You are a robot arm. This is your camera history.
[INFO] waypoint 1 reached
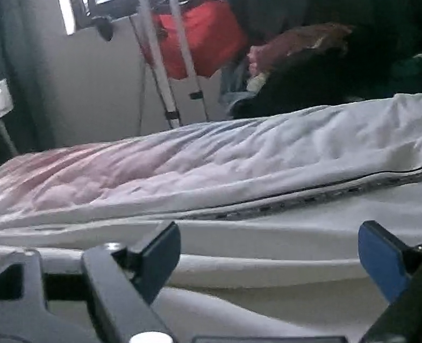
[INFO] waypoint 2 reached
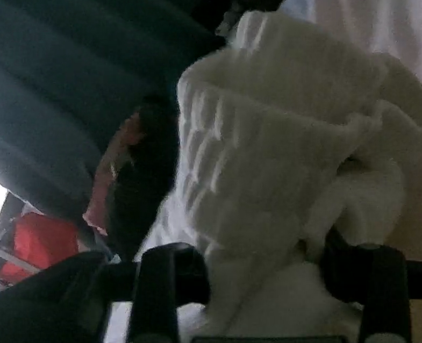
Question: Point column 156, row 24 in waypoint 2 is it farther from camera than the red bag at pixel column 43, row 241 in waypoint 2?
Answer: Yes.

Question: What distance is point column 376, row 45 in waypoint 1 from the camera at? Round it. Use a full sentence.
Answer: Seen from the camera, point column 376, row 45 in waypoint 1 lies at a depth of 118 centimeters.

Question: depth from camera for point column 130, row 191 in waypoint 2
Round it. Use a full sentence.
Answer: In camera coordinates, point column 130, row 191 in waypoint 2 has a depth of 107 centimeters.

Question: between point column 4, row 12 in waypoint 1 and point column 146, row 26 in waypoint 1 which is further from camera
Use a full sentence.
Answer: Between point column 146, row 26 in waypoint 1 and point column 4, row 12 in waypoint 1, the one that lies farther from the camera is point column 4, row 12 in waypoint 1.

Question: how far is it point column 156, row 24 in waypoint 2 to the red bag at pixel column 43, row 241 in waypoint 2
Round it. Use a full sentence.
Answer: The distance of point column 156, row 24 in waypoint 2 from the red bag at pixel column 43, row 241 in waypoint 2 is about 90 centimeters.

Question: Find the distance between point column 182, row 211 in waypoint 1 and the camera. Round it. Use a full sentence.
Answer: Measured from the camera, point column 182, row 211 in waypoint 1 is 55 centimeters away.

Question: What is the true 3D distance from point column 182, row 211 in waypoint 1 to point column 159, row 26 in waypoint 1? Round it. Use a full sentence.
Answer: The vector from point column 182, row 211 in waypoint 1 to point column 159, row 26 in waypoint 1 has a length of 87 centimeters.

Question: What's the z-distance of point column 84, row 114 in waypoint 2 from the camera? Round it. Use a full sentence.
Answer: The distance from the camera to point column 84, row 114 in waypoint 2 comes out to 146 centimeters.

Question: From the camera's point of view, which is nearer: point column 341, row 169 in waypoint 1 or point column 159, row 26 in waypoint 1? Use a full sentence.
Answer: Comparing point column 341, row 169 in waypoint 1 and point column 159, row 26 in waypoint 1, the smaller distance from the camera belongs to point column 341, row 169 in waypoint 1.

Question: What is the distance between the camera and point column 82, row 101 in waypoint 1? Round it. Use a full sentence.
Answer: The distance from the camera to point column 82, row 101 in waypoint 1 is 196 centimeters.

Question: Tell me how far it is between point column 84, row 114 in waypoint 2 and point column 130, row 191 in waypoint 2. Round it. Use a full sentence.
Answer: Point column 84, row 114 in waypoint 2 and point column 130, row 191 in waypoint 2 sit about 55 centimeters from each other.

